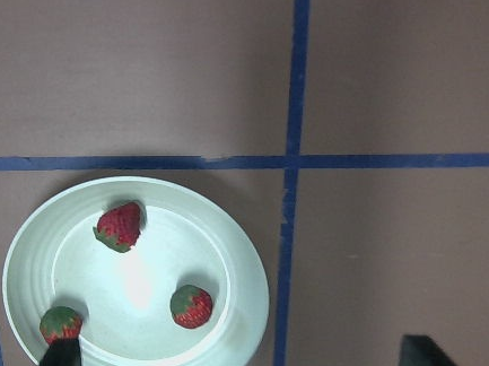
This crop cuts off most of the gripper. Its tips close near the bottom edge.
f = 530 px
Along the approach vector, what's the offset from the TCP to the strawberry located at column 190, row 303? 21.0 cm
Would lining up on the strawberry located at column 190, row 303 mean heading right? no
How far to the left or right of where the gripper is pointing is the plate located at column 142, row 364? 6.4 cm to the left
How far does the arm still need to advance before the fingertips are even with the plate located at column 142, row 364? 24.6 cm
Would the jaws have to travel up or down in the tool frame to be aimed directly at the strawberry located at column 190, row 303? down
